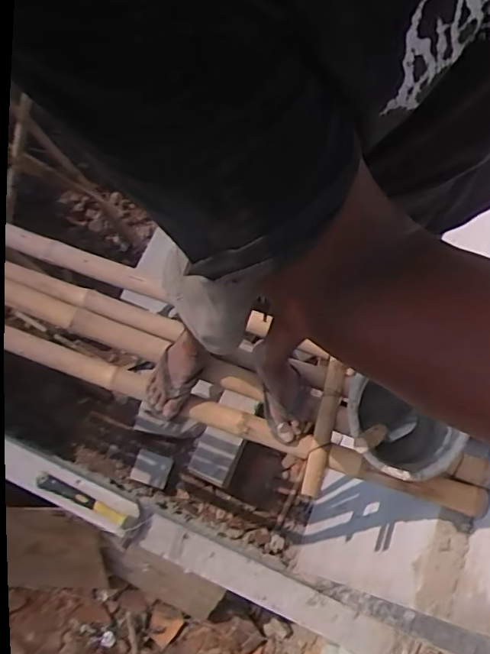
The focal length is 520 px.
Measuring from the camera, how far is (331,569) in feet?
6.680

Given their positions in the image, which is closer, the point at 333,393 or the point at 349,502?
the point at 333,393

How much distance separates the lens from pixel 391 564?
140.1 centimetres

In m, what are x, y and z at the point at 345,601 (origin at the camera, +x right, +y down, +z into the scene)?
(0.222, 0.608, 1.152)

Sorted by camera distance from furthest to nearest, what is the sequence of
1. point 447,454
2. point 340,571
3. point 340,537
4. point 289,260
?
point 340,537
point 340,571
point 447,454
point 289,260

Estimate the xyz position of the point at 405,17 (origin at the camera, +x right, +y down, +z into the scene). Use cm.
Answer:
(5.7, -10.9, 18.4)

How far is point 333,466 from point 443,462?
256 mm

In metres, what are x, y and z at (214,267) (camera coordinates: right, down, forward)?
(-0.015, -0.030, 0.257)

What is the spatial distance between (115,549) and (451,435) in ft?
6.642

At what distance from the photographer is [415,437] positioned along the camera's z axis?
1154mm

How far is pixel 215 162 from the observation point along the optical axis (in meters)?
0.206

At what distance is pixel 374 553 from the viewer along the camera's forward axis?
1611mm

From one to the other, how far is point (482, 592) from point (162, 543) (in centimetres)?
66.9

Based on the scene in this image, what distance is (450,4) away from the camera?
19.1 cm

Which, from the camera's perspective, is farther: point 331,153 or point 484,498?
point 484,498

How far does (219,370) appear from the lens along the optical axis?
1246 millimetres

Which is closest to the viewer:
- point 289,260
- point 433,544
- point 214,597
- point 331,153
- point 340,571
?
point 331,153

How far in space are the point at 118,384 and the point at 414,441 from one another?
2.364 ft

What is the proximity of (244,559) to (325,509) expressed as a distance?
1585 mm

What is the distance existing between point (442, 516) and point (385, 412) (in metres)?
0.300

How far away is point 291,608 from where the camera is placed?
1.127 m

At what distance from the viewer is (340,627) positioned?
3.713 feet

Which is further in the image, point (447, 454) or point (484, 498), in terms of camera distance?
point (484, 498)
